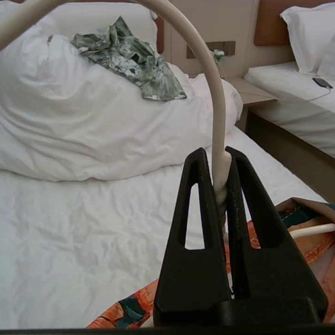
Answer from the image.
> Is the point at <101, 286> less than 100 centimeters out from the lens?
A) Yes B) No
A) Yes
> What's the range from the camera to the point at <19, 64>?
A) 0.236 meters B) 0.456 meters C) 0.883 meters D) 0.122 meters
C) 0.883 meters
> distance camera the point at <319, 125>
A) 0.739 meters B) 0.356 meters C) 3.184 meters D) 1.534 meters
D) 1.534 meters
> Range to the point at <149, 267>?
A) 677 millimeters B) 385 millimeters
A) 677 millimeters
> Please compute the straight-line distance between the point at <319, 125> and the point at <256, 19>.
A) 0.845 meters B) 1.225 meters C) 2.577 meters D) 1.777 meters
A) 0.845 meters
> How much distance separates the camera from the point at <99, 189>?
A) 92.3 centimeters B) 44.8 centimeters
A) 92.3 centimeters
